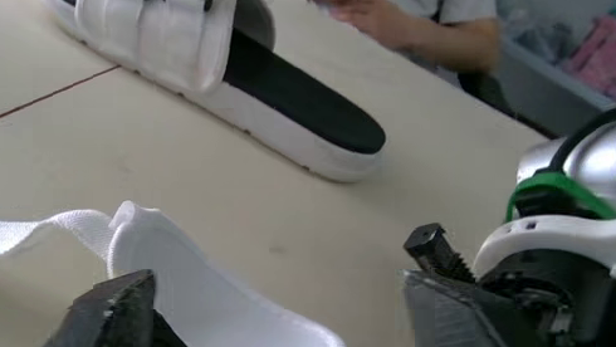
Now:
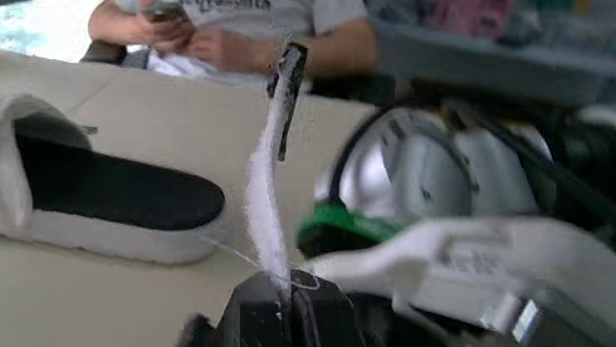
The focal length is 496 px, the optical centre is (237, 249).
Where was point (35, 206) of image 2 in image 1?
[225, 78]
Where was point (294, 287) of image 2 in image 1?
on the gripper
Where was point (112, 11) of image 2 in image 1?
out of view
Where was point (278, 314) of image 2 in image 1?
on the gripper
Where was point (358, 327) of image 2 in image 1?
on the gripper
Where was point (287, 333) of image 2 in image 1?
on the gripper
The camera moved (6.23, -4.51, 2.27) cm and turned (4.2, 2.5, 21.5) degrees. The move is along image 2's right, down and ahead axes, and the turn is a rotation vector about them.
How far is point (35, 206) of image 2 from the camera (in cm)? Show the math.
Same point in image 1: (225, 78)
Lens distortion: small
Without the rotation = (225, 78) rotated by (-4.2, -2.5, -21.5) degrees = (150, 136)
Parallax in x = 150 - 35 = 115 px
Pixels from centre = 150 - 237 = -87 px
Depth = (focal length * move right - pixels from centre * move ahead) / parallax = (496 * 6.23 - (-87) * 2.27) / 115 = (3090.08 - (-197.49)) / 115 = 3287.57 / 115 = 28.6 cm
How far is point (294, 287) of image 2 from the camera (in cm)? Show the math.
Same point in image 1: it moves with the camera, so can't triangulate
Estimated depth ~ 8.4 cm
